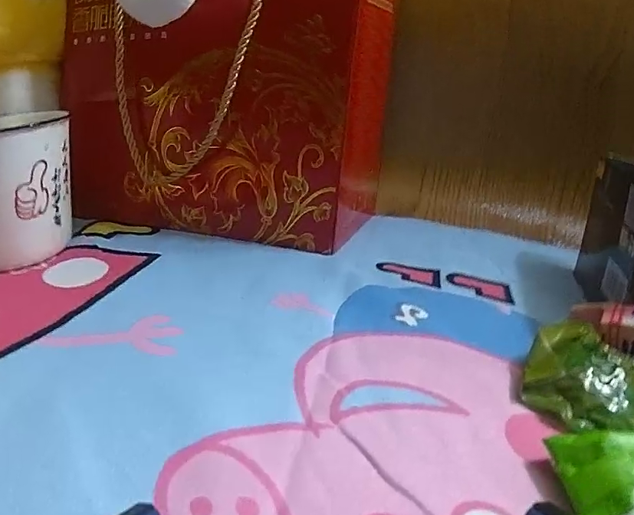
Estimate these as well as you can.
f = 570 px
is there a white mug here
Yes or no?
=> Yes
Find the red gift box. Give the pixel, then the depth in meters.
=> (244, 103), 0.33 m
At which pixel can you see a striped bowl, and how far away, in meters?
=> I don't see a striped bowl.
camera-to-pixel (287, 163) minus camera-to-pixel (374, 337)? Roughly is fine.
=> Pixel (287, 163) is more remote from the camera than pixel (374, 337) by 0.09 m.
